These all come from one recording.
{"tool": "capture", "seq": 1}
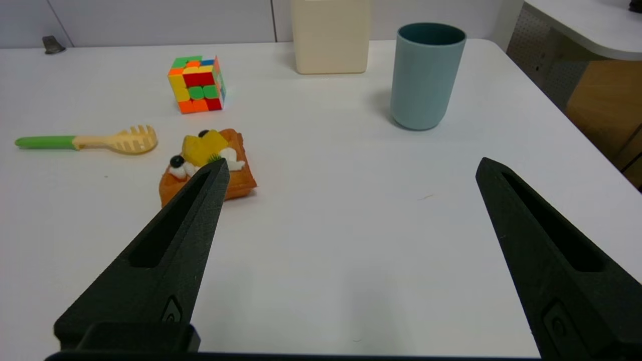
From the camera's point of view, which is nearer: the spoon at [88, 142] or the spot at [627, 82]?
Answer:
the spoon at [88, 142]
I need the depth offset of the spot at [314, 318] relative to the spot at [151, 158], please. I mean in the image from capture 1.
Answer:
-5.5 inches
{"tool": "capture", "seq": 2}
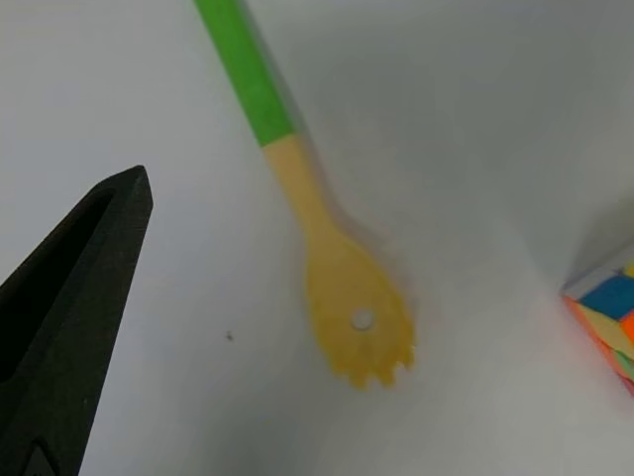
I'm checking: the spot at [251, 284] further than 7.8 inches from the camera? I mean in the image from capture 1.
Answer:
yep
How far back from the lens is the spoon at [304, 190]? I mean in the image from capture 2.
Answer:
9.6 inches
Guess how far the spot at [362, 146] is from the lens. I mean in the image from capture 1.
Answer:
14.8 inches
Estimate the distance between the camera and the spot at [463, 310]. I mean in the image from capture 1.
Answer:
9.2 inches
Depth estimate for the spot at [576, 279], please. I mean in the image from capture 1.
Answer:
2.7 inches
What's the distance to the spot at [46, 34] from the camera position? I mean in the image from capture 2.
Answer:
10.0 inches
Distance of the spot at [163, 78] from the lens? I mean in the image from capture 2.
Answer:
10.0 inches
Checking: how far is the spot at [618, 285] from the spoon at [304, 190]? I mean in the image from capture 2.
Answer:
4.6 inches
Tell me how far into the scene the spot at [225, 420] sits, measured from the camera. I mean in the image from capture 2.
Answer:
10.3 inches
